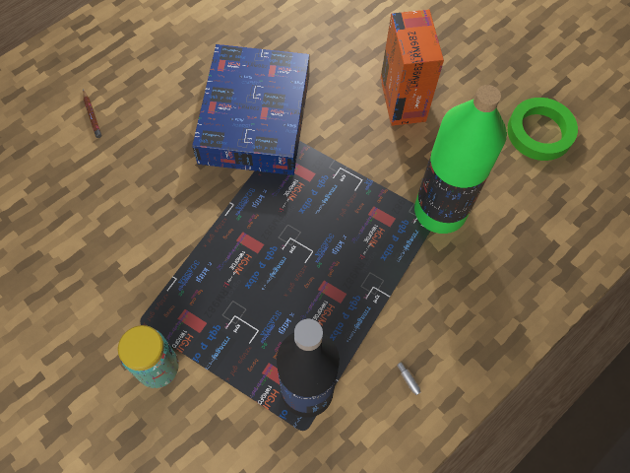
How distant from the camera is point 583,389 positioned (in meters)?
1.70

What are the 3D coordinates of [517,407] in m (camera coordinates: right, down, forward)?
(0.512, 0.433, 1.681)

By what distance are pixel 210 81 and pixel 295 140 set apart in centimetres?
18.7

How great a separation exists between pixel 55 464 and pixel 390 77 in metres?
0.79

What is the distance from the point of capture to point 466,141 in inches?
33.63

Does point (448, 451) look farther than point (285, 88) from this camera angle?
No

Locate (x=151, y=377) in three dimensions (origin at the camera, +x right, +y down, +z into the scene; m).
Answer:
(-0.224, 0.193, 0.907)

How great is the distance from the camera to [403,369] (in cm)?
97.6

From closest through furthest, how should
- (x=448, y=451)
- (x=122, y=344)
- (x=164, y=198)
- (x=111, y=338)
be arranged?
(x=122, y=344) < (x=448, y=451) < (x=111, y=338) < (x=164, y=198)

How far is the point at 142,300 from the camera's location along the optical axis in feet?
3.36

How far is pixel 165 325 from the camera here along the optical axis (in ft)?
3.30

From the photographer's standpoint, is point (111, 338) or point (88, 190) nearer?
point (111, 338)

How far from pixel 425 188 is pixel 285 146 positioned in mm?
237

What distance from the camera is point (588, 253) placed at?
3.506 feet

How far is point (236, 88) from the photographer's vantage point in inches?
44.04

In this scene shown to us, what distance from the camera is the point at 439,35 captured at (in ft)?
4.10

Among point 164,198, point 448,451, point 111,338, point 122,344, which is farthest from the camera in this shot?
point 164,198

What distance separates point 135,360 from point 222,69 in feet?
1.73

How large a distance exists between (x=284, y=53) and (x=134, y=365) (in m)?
0.59

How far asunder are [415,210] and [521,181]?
194 mm

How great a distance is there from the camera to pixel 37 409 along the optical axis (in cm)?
95.5

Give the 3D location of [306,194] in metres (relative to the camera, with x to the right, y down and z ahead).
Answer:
(-0.014, -0.070, 1.103)

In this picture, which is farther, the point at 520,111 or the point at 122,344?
the point at 520,111
